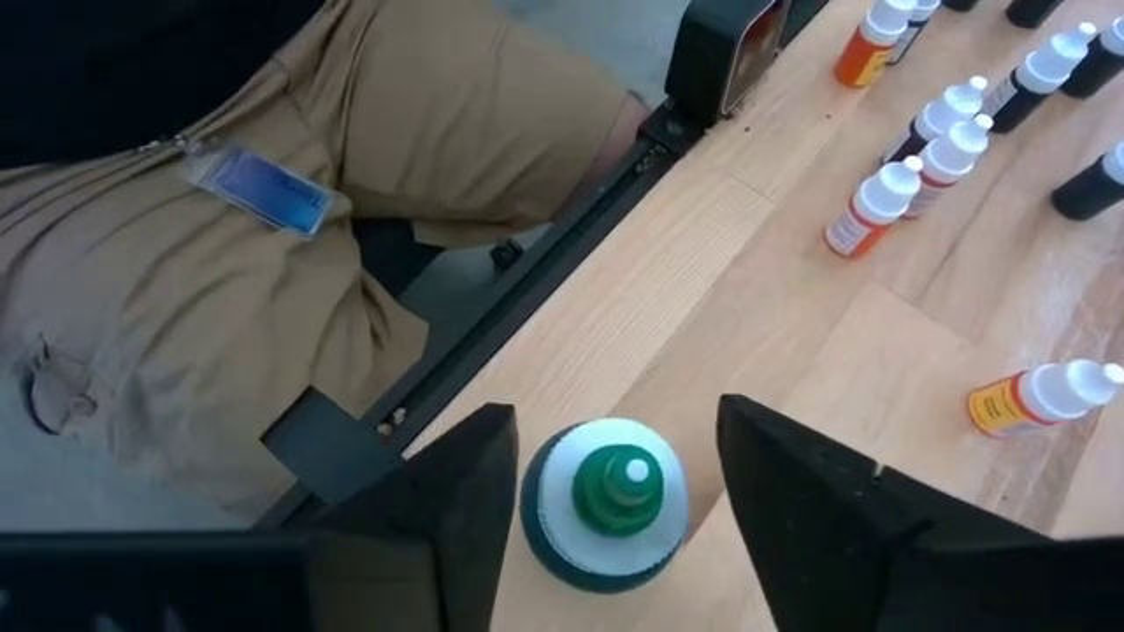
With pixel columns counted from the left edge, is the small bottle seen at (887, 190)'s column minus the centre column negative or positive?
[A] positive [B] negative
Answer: [A]
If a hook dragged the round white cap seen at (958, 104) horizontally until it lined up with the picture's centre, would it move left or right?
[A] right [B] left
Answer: [B]
